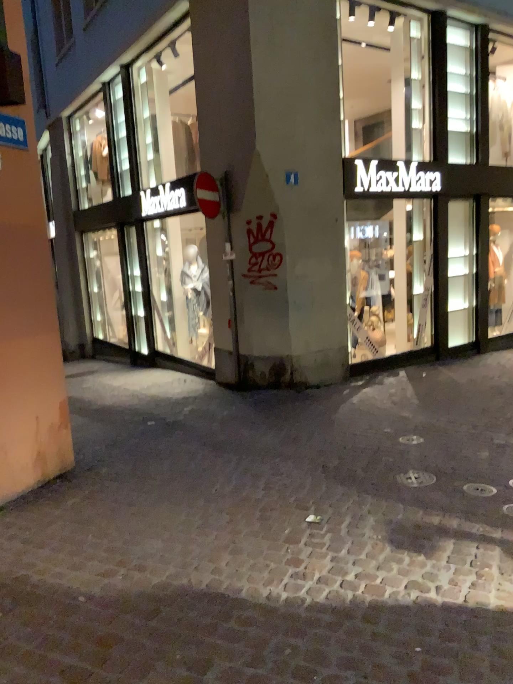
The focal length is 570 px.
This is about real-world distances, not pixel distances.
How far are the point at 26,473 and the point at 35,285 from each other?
1.28 m

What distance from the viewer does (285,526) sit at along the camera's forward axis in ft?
10.6

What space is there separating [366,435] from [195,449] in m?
1.48

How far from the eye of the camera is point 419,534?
10.1 ft

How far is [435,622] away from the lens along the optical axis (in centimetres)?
230

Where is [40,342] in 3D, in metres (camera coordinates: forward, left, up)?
(4.00, 1.51, -0.05)

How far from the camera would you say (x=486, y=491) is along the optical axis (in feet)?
11.9

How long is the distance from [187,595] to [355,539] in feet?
3.20

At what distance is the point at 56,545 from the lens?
303 centimetres

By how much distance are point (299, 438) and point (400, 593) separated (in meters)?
2.43

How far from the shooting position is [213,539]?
3.08 m

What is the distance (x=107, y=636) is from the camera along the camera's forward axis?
2.28 meters

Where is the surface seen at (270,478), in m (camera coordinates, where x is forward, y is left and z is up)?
(4.01, -0.10, -1.01)

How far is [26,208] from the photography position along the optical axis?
12.7 feet

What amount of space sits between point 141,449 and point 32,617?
2.29m

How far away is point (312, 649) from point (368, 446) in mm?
2586

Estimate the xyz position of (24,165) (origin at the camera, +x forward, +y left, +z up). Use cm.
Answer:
(383, 156, 114)

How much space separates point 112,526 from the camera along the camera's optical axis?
128 inches
